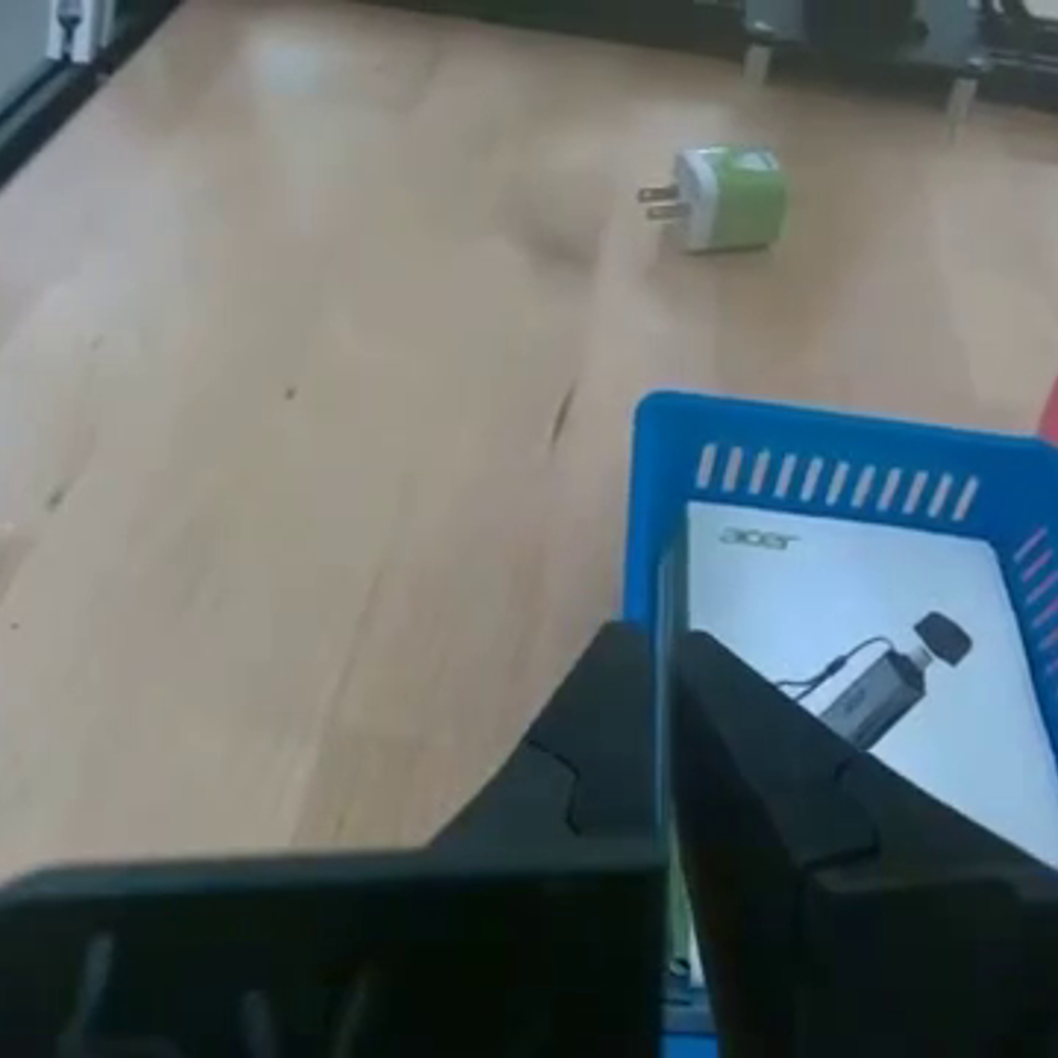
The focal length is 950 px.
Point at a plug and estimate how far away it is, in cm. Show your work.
Pixel: (715, 201)
Endpoints: (639, 198), (786, 198)
Apparent size = 786 - 639 = 147 px
Physical size: about 5.9 cm
Depth = focal length * physical size / apparent size = 950 * 5.9 / 147 = 38.1 cm
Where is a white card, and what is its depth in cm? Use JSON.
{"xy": [850, 683], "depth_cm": 21.8}
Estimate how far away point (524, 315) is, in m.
0.347
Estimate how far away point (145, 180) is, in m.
0.376
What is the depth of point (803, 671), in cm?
21.9
